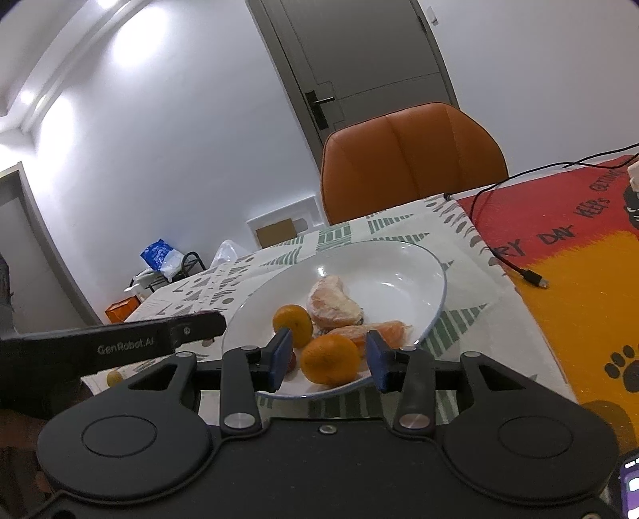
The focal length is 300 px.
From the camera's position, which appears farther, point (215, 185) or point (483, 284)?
point (215, 185)

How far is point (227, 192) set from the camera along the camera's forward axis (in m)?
1.72

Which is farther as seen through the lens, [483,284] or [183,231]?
[183,231]

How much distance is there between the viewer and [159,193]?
174.9cm

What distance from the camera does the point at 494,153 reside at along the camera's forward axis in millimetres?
605

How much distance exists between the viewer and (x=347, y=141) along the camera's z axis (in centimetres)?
70.0

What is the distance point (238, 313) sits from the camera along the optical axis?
29.2cm

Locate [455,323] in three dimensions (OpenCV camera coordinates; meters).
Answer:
(0.101, 0.048, 0.219)

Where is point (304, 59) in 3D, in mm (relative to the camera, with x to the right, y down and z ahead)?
(-127, -1111, 1342)

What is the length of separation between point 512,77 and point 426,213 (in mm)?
850

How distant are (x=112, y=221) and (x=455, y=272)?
7.962 feet

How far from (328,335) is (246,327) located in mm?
113

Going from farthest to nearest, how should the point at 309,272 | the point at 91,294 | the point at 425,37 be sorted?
1. the point at 91,294
2. the point at 425,37
3. the point at 309,272

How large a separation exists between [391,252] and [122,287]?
2.61 metres

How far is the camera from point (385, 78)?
1359 millimetres

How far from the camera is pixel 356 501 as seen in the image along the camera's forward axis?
0.04 metres

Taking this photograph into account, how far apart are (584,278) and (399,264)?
0.606ft

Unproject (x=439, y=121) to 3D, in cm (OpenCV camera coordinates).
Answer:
(28.4, -36.3, 66.3)

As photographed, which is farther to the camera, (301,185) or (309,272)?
(301,185)

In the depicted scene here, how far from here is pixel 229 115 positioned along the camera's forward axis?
4.946ft

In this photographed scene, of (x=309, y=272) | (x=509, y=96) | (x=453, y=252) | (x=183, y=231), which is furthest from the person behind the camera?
(x=183, y=231)

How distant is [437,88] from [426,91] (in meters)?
0.07

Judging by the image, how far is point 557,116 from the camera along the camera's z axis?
0.62m
